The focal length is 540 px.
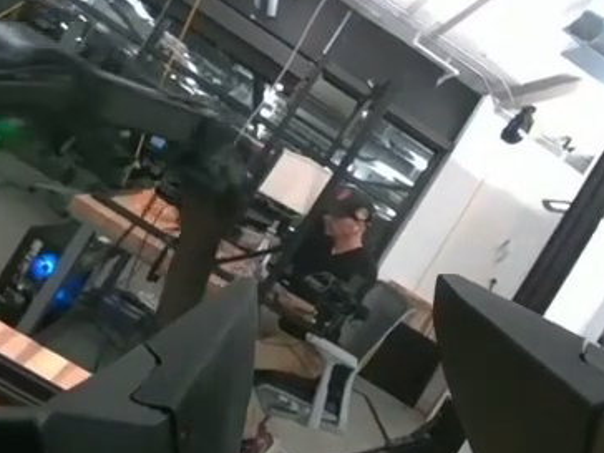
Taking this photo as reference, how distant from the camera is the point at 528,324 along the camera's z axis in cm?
8.1

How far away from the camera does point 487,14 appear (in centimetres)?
353.5

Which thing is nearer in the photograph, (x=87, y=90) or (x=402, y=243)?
(x=87, y=90)

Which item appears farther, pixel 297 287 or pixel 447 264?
pixel 447 264

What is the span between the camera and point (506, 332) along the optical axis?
3.09 inches

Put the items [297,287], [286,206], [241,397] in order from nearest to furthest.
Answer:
[241,397], [297,287], [286,206]

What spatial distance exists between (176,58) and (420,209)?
233.9cm

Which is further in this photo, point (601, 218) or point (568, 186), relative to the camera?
point (568, 186)

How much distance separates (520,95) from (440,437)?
3.972 m

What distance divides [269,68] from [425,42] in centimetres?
125.8

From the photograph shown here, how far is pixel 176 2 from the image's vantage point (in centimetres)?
416.1

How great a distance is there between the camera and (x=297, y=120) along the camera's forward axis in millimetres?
4312

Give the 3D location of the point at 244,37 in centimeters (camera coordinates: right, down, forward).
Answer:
(-45.6, -150.7, 421.9)

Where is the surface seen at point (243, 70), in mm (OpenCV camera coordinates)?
(-471, -1248, 4250)

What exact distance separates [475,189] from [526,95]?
33.66 inches

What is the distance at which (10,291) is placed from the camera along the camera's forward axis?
92.68 inches

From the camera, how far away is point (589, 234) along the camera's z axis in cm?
69.8

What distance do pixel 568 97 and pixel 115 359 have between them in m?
3.427

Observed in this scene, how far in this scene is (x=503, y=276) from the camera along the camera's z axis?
4446mm

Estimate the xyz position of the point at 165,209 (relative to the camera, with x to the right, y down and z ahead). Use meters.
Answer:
(-0.567, -0.070, 2.229)

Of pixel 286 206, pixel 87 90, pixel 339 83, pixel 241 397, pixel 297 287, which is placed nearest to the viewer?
pixel 241 397

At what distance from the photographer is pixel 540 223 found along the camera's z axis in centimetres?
441.2

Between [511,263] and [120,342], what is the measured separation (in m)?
3.202
